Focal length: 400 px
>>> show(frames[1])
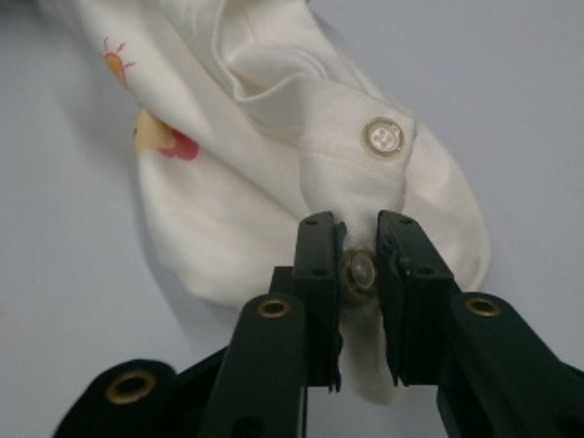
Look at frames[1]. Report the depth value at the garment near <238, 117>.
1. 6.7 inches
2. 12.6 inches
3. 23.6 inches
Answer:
1
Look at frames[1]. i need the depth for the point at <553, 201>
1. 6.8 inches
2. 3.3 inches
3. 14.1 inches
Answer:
1
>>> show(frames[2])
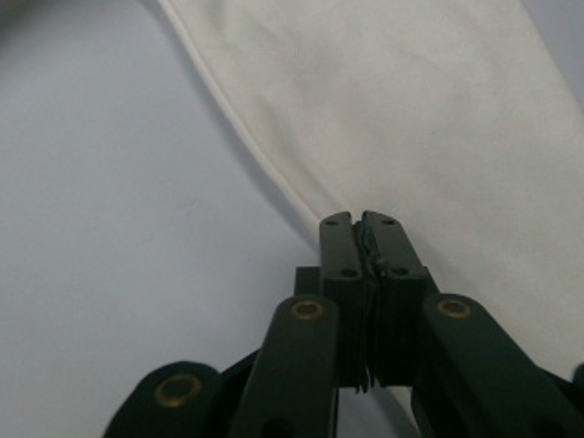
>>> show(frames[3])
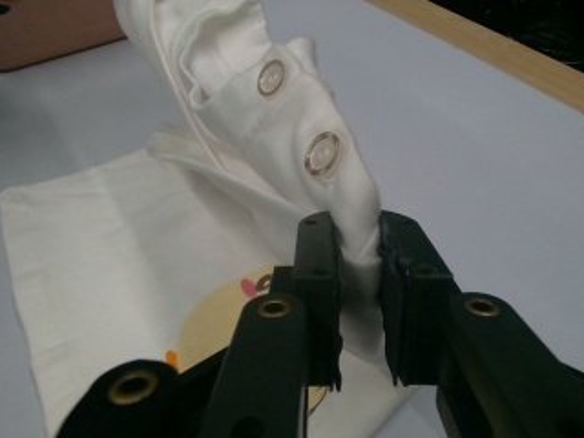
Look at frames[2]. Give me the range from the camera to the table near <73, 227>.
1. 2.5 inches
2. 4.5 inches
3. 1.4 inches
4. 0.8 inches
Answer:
2
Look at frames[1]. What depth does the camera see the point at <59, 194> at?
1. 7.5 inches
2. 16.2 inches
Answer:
1
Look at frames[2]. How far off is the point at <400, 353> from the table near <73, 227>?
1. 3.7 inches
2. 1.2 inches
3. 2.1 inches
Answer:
1
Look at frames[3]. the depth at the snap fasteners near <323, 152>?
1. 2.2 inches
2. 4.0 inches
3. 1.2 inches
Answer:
2
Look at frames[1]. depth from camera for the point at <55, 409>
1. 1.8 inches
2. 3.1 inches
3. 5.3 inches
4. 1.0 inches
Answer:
3
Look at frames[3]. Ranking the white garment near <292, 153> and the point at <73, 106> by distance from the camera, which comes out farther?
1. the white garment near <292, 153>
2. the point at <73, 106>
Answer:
2
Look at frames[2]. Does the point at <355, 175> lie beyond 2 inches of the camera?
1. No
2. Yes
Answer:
2
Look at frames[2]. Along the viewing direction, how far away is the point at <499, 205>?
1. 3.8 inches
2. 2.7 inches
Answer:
1
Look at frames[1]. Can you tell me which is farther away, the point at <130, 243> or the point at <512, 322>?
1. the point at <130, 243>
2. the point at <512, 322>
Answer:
1
